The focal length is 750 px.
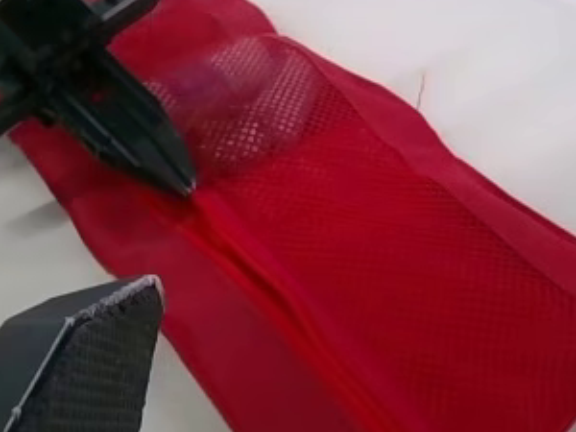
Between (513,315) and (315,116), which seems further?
(315,116)

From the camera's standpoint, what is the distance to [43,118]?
370 millimetres

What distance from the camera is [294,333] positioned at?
0.283m

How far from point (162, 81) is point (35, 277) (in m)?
0.139

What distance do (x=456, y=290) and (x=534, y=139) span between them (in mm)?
131

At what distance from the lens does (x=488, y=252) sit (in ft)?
1.011

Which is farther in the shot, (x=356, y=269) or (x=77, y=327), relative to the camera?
(x=356, y=269)

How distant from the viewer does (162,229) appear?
1.083ft

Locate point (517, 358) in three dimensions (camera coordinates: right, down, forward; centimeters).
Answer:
(8.5, 5.2, 26.9)

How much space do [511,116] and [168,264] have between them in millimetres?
208

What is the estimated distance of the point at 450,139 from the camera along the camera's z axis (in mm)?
386

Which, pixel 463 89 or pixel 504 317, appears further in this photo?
pixel 463 89

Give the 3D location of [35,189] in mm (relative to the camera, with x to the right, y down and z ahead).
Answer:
(-119, -13, 365)

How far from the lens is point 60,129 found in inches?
15.20

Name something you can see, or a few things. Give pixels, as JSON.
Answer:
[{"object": "mesh", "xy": [242, 85]}]

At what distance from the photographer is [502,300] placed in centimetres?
28.9

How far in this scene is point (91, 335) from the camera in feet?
0.265

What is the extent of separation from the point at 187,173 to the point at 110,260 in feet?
0.168
